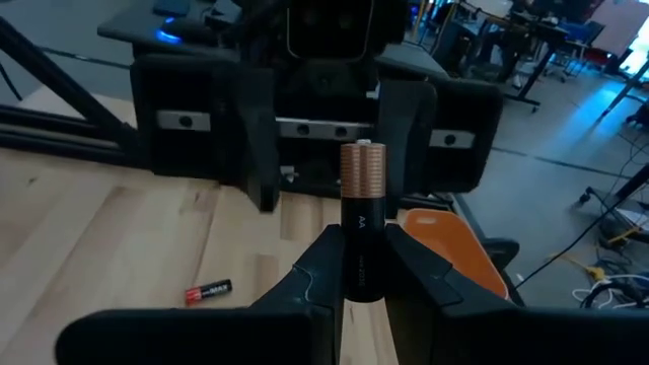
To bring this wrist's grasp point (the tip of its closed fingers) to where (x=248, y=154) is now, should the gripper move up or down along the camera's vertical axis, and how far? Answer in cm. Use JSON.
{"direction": "up", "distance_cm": 2.9}

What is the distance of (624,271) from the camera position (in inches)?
80.99

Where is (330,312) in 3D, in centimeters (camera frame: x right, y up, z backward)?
(0.1, -2.3, -5.9)

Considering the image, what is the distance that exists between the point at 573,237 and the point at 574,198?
0.63m

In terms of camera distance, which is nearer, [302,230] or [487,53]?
[302,230]

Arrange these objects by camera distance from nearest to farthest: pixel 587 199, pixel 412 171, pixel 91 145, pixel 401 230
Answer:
pixel 401 230 < pixel 412 171 < pixel 91 145 < pixel 587 199

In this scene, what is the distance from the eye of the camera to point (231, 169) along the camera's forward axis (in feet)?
0.53

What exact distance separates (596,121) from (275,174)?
598.8 cm

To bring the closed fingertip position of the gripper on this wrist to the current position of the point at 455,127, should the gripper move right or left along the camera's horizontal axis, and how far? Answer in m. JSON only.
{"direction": "right", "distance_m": 0.058}

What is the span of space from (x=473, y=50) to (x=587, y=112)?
2.21 meters

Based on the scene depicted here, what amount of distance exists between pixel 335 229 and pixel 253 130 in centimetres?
5.3

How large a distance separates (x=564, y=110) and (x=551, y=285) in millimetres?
3982

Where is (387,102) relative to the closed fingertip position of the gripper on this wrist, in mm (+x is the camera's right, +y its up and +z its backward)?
(17, 55, -40)

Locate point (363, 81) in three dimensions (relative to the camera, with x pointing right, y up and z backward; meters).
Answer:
(0.019, 0.055, -0.175)

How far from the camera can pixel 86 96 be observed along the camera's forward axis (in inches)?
16.38

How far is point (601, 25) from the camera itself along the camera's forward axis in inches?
177.84

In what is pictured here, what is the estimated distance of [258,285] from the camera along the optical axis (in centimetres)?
38.8

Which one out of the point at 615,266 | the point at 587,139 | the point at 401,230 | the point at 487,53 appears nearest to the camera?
the point at 401,230

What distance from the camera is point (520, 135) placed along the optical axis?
3.45 meters

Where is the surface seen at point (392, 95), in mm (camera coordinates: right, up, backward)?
(30, 40, -150)

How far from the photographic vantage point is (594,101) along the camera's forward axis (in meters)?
5.15

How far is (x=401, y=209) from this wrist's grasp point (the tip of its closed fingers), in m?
0.48

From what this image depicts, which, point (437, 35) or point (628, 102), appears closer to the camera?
point (437, 35)

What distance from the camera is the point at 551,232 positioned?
218.4 cm

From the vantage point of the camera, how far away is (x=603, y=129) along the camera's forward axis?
439.6cm

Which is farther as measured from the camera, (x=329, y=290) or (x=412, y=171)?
(x=412, y=171)

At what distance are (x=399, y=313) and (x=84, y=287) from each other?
14.69 inches
